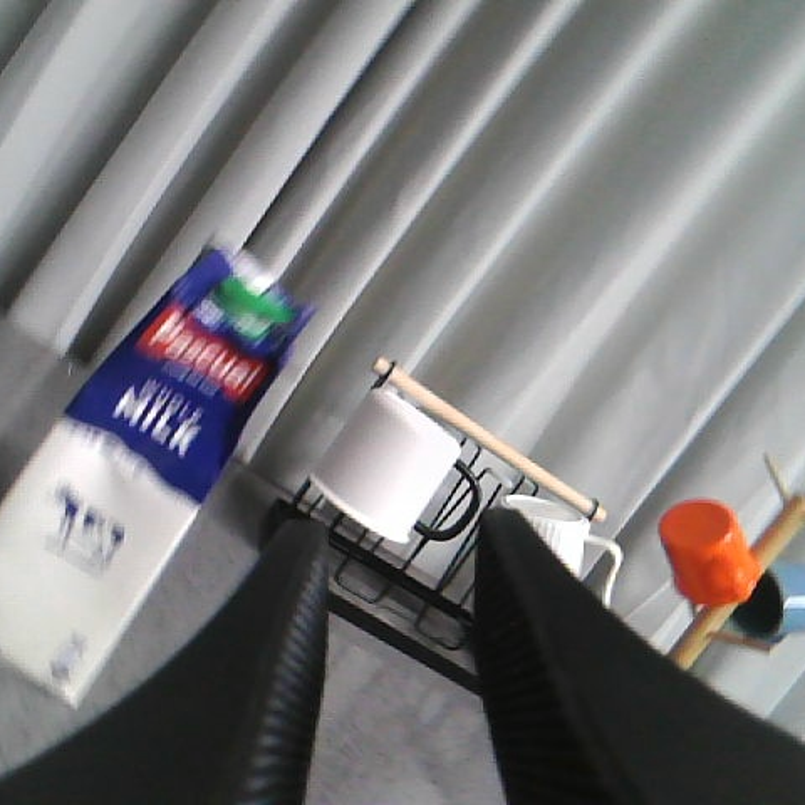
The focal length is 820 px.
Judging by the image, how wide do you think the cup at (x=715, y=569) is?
Approximately 2.7 inches
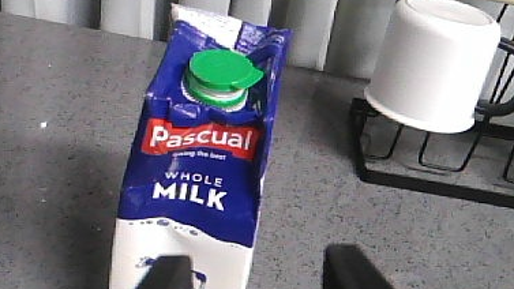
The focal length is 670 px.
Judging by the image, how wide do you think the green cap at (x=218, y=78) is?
Approximately 1.2 inches
